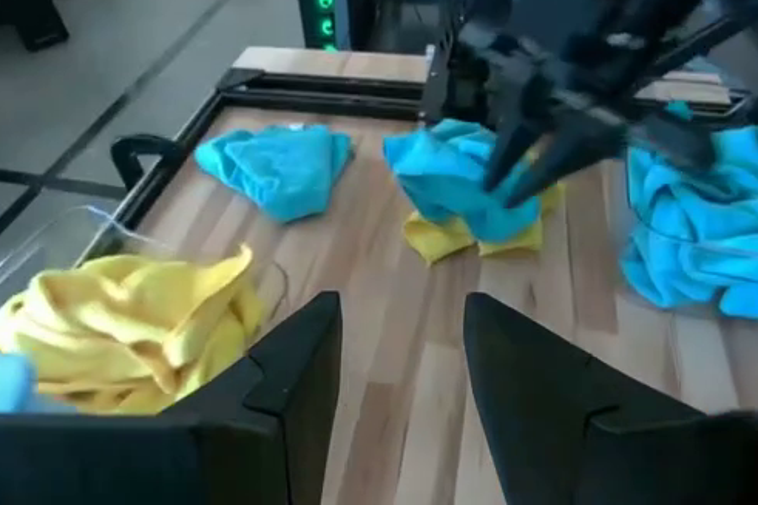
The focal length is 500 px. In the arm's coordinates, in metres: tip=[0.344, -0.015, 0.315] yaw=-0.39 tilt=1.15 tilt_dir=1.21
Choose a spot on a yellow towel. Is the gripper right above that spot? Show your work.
Yellow towel: at (131, 326)
Spot straight below the gripper: below the picture
Gap right in the picture ≈ -0.198 m
Gap up in the picture ≈ 0.150 m
Picture right, in the arm's axes = (cos(yaw), sin(yaw)) = (cos(-0.39), sin(-0.39)) = (0.925, -0.380)
Picture up, in the arm's axes = (-sin(yaw), cos(yaw)) = (0.380, 0.925)
Move = gap right * picture right + gap up * picture up = -0.198 * (0.925, -0.380) + 0.150 * (0.380, 0.925) = (-0.126, 0.214) m
New position = tip + move = (0.344, -0.015) + (-0.126, 0.214) = (0.218, 0.199) m
Distance to move = sqrt((-0.126)^2 + 0.214^2) = 0.248 m
Lined up (within 0.02 m)? 0.248 >= 0.02, so no
